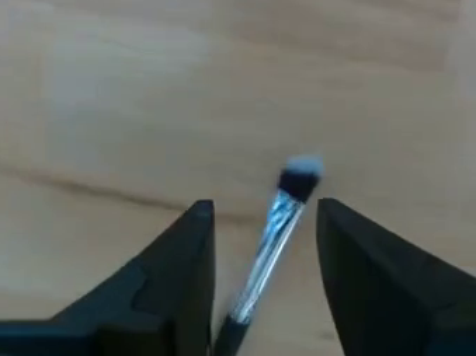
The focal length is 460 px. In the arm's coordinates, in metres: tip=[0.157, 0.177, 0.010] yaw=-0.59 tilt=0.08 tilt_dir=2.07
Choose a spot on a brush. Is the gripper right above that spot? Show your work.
Brush: pixel (278, 233)
Going straight down, the gripper lands at: (273, 174)
Error right in the picture ≈ 0.002 m
Error up in the picture ≈ -0.019 m
Picture right, in the arm's axes = (cos(yaw), sin(yaw)) = (cos(-0.59), sin(-0.59)) = (0.831, -0.556)
Picture up, in the arm's axes = (-sin(yaw), cos(yaw)) = (0.556, 0.831)
Move = error right × picture right + error up × picture up = 0.002 × (0.831, -0.556) + (-0.019) × (0.556, 0.831) = (-0.009, -0.017) m
Goal = tip + move = (0.157, 0.177) + (-0.009, -0.017) = (0.148, 0.160) m
Length of the move = √((-0.009)² + (-0.017)²) = 0.019 m
Lined up (within 0.02 m)? 0.019 < 0.02, so yes
